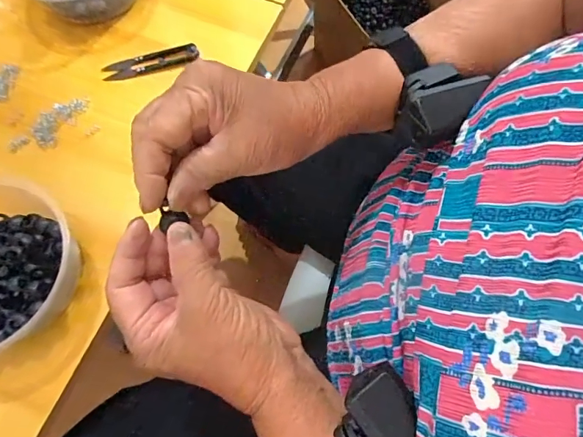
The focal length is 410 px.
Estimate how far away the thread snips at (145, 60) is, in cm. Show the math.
Endpoints: (104, 74), (199, 52)
Actual size ≈ 10.6 cm
Size in pixels = √((199 - 104)² + (74 - 52)²) = 98 px
Depth = focal length × actual size / size in pixels = 410 × 10.6 / 98 = 44.3 cm
